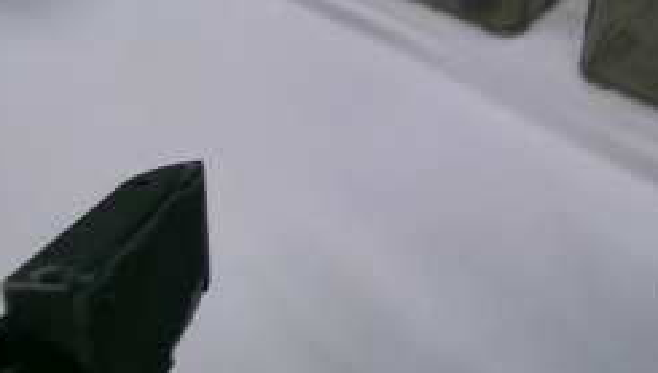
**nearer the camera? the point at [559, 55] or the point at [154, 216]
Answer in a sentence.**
Measured from the camera, the closer of the point at [559, 55] and the point at [154, 216] is the point at [154, 216].

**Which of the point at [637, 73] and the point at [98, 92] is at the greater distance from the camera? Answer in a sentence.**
For the point at [637, 73] versus the point at [98, 92], the deeper object is the point at [98, 92].

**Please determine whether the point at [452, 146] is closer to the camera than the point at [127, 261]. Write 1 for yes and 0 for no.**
0

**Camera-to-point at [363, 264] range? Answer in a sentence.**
The estimated depth of the point at [363, 264] from the camera is 174 mm.

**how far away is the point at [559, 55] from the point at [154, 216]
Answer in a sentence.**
The distance from the point at [154, 216] to the point at [559, 55] is 188 mm.

